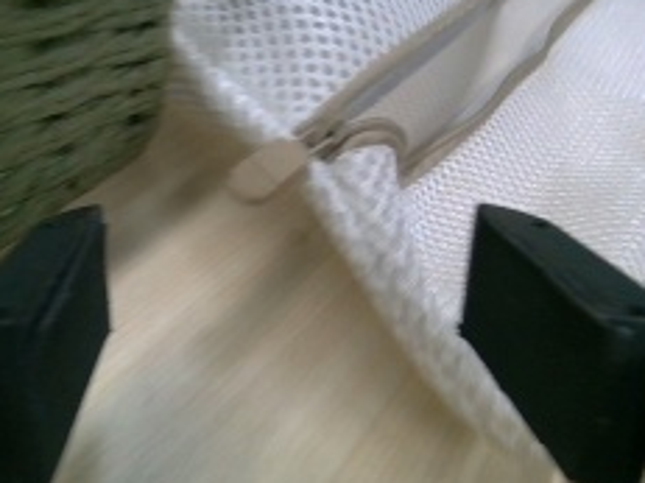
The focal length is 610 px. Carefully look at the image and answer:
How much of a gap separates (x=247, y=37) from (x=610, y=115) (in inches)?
6.68

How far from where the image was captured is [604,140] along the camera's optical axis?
0.803 feet

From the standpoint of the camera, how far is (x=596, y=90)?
266 mm

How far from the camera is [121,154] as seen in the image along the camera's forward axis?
0.158 metres

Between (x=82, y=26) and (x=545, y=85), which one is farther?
(x=545, y=85)

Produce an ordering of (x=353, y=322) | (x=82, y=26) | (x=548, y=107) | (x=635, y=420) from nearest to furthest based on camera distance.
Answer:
(x=635, y=420)
(x=82, y=26)
(x=353, y=322)
(x=548, y=107)

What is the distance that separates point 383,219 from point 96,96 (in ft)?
0.233

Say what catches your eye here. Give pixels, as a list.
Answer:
- beige zipper [490,29]

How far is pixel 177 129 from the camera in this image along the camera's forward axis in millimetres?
179

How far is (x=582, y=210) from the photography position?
8.43 inches

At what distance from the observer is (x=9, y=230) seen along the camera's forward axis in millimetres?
135

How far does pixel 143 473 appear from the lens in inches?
4.76

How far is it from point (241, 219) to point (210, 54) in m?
0.046

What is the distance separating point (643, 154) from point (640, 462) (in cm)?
19.6

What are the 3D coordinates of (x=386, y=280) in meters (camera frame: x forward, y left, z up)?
(0.125, -0.012, -0.008)

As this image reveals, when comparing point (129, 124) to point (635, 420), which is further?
point (129, 124)

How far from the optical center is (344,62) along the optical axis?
151mm

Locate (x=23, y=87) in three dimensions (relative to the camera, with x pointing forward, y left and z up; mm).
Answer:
(113, 60, 31)
